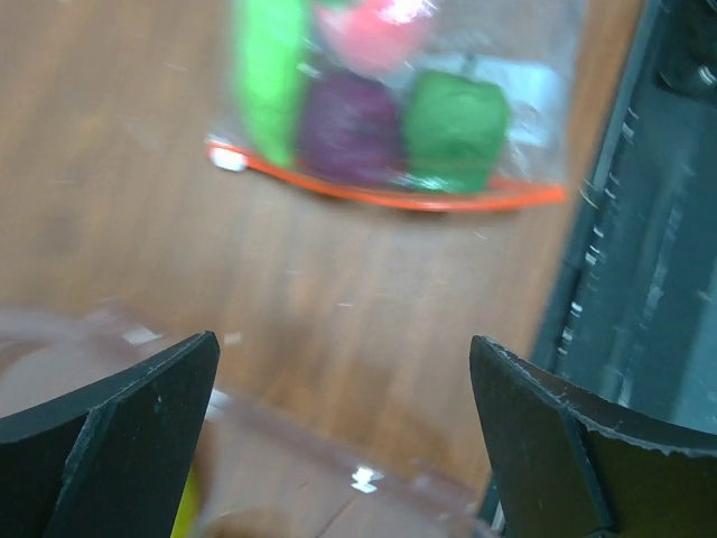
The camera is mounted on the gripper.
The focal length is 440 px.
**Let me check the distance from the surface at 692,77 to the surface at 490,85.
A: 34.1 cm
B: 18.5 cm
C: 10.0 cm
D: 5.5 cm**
B

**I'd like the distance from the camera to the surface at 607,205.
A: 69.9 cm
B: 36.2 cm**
B

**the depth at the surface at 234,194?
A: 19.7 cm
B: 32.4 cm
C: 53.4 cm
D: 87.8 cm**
B

